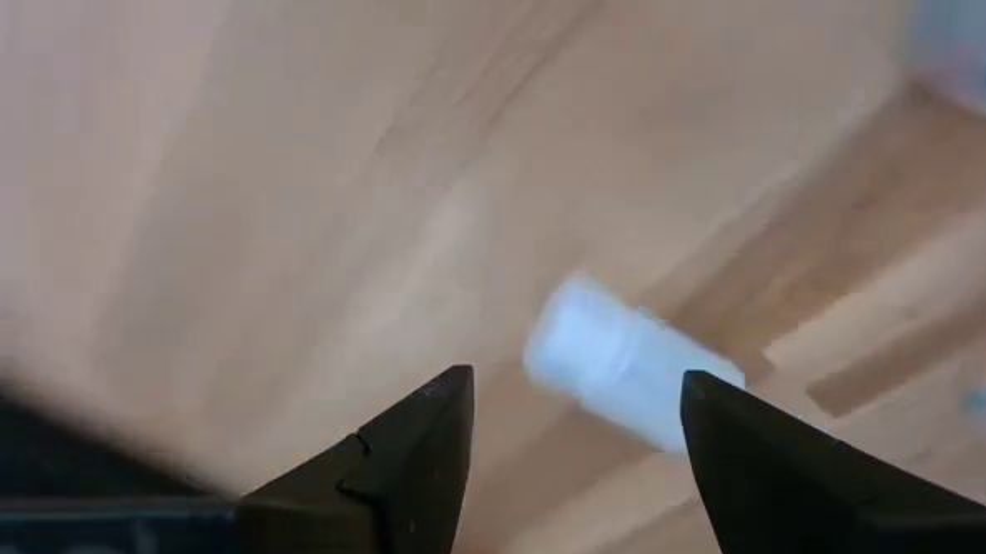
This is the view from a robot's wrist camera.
Relative to my fingers, the bottle at pixel <624, 365> is on my right.
The distance from the camera to the bottle at pixel <624, 365> is 19 centimetres.
